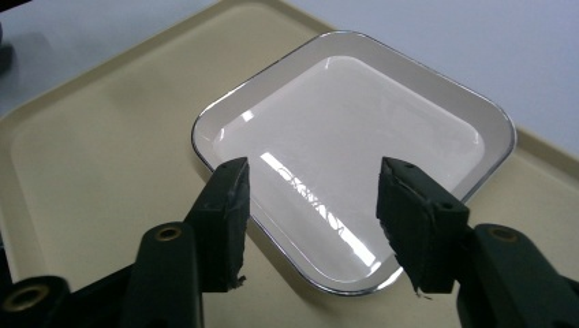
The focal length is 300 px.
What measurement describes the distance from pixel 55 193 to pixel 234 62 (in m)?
0.165

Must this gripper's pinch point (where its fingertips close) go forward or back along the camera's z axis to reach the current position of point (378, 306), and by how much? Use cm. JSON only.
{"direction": "forward", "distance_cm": 3.1}

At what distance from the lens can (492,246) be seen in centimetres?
6.1

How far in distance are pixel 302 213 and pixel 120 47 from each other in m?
0.254

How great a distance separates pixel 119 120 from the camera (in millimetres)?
234

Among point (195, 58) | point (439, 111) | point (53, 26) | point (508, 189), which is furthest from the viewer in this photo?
point (53, 26)

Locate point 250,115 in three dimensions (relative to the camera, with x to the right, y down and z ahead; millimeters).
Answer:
(-28, -36, 220)

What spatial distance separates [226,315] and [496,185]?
0.164 metres

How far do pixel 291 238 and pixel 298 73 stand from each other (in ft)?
0.440

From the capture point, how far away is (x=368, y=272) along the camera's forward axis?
152mm

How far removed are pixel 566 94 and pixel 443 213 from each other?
0.206 metres

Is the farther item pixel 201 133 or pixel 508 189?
pixel 201 133

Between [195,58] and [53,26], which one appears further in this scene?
[53,26]

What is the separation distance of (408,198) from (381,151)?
11.3 centimetres

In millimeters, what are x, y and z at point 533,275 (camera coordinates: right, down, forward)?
(45, 20, 54)

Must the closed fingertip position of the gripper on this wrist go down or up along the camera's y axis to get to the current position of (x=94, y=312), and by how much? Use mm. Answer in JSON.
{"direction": "down", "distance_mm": 23}

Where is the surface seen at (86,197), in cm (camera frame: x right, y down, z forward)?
(-13.6, 2.3, 19.8)

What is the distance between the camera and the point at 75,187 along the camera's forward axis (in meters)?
0.203

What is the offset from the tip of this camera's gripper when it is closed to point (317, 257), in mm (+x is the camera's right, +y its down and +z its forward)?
(6, 44, 47)

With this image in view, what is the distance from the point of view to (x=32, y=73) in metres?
0.283

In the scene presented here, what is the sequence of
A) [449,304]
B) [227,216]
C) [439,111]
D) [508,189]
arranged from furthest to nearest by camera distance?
[439,111], [508,189], [449,304], [227,216]

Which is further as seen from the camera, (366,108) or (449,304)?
(366,108)

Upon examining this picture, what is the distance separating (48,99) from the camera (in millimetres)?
247

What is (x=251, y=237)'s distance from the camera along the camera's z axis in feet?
0.561

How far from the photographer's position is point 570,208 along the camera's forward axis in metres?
0.155

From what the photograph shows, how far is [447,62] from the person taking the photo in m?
0.228

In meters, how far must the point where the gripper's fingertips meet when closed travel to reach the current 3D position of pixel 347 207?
0.068
